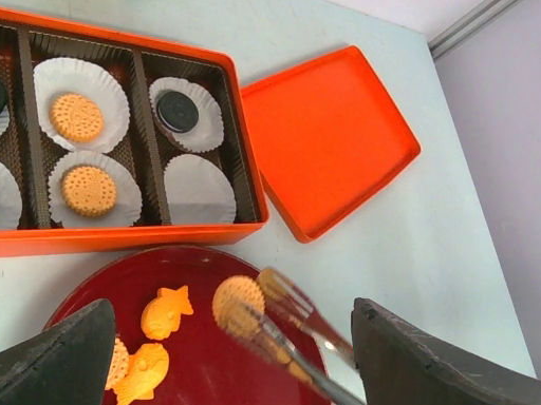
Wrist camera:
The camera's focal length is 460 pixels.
### If this photo were rotated 180 degrees, would the tan cookie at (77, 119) end up left of centre?
No

### Within the frame, could more equal-width items be lined up side by side to the left of the tan cookie than to its right?
No

